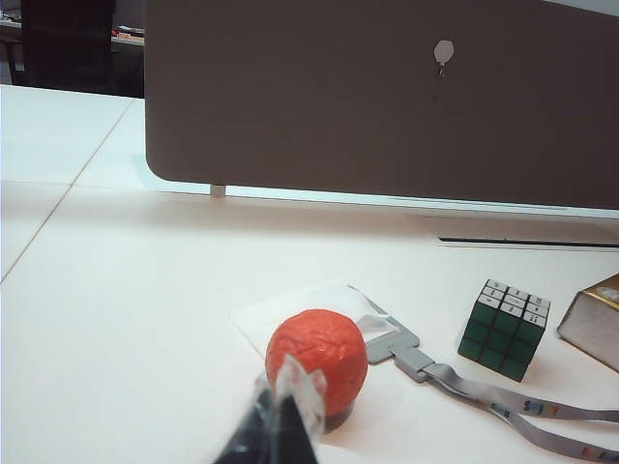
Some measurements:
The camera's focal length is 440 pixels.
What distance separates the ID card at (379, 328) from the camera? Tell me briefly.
Maybe 41.5 centimetres.
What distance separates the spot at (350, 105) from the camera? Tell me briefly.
Maybe 64.7 centimetres.
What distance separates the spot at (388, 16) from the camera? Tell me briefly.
Maybe 60.2 centimetres.
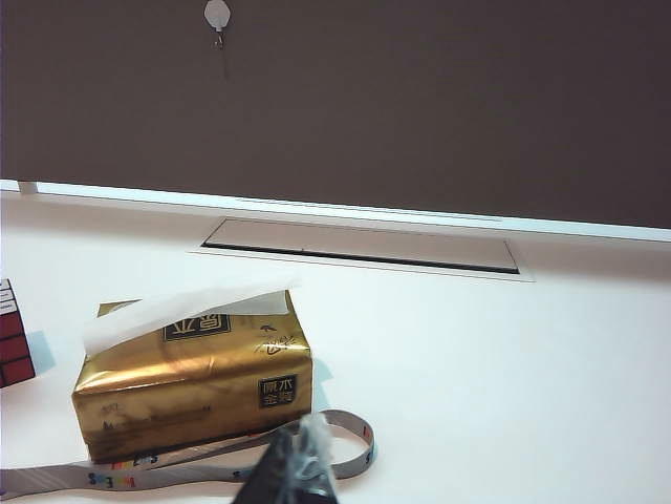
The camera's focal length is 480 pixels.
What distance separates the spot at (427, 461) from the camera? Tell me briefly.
Maybe 29.8 centimetres.
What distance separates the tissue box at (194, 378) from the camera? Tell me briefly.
Maybe 27.6 centimetres.
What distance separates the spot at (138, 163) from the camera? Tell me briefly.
Maybe 66.3 centimetres.
